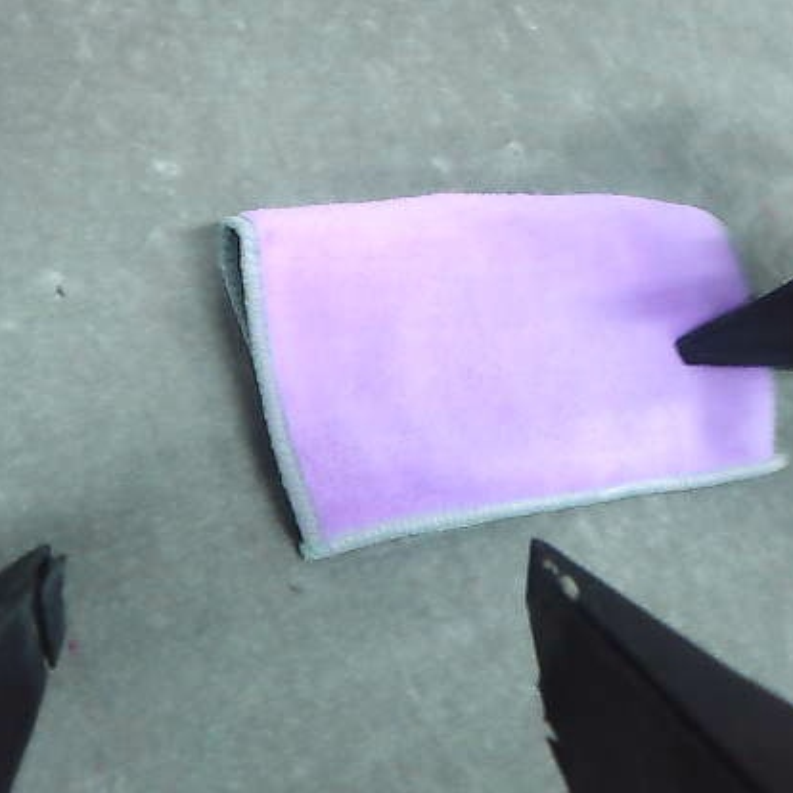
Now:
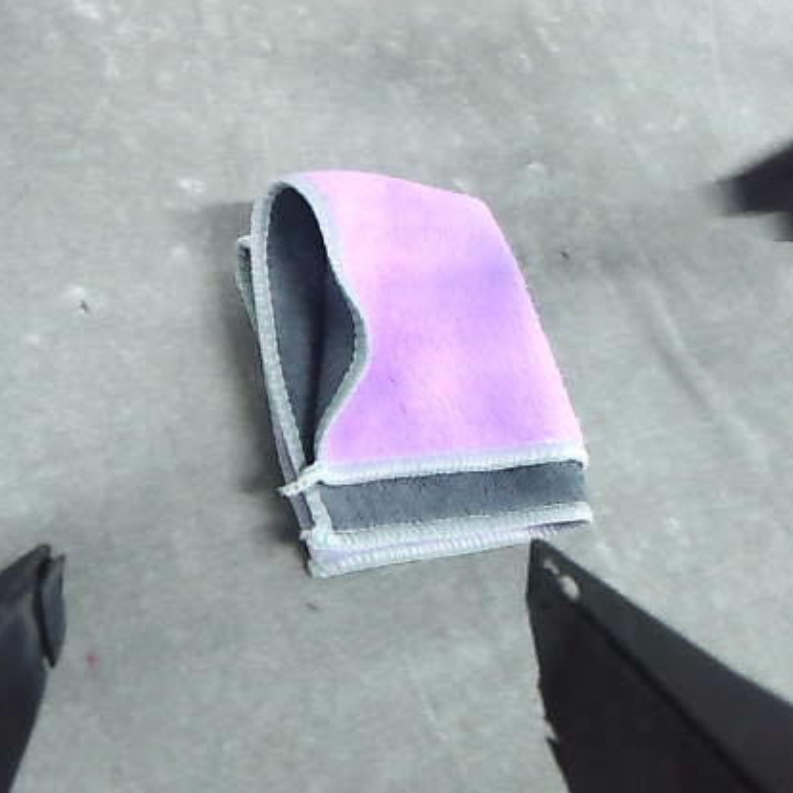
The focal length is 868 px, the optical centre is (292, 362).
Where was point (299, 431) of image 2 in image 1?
moved
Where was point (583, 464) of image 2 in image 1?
moved
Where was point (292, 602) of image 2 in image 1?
[275, 585]
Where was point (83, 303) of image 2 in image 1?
[59, 288]
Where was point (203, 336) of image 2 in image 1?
[182, 320]
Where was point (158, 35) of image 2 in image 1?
[130, 15]
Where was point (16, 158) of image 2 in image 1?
out of view
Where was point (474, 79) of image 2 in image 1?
[451, 58]
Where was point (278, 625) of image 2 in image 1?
[261, 608]
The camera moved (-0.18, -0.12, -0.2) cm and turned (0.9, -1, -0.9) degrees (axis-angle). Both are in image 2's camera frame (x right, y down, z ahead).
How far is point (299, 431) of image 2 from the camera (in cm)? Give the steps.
Match in image 1: it moved, so can't triangulate
Depth ≈ 28.3 cm
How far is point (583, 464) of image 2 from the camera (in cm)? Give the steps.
Match in image 1: it moved, so can't triangulate
Depth ≈ 31.0 cm
